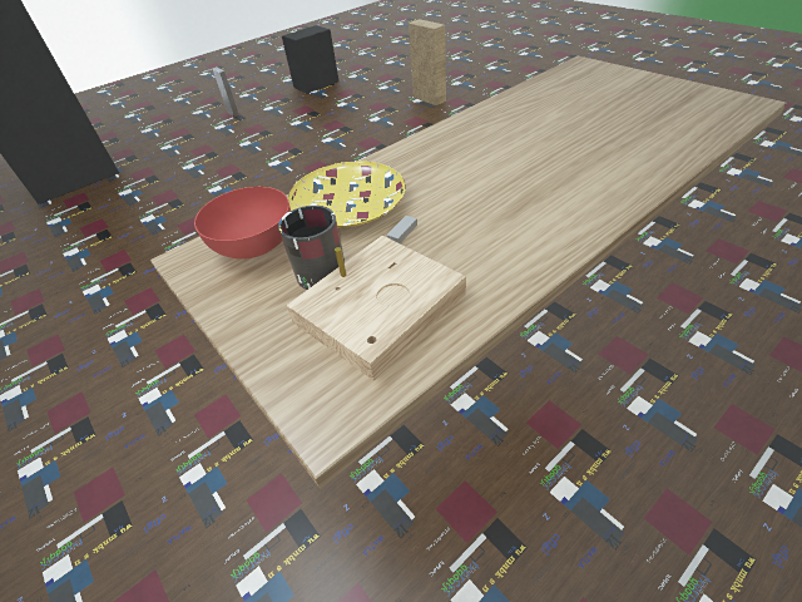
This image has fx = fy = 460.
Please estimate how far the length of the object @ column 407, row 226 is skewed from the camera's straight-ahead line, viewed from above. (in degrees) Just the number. 36
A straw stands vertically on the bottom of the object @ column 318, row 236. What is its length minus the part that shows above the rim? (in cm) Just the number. 9.7
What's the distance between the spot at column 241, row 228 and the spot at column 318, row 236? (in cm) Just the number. 26.3
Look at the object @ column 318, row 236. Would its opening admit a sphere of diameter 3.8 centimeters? yes
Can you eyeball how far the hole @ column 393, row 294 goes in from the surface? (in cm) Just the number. 0.4
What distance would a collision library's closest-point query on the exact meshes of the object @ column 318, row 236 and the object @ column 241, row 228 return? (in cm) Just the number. 3.5
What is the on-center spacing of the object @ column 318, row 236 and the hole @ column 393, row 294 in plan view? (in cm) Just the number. 15.9
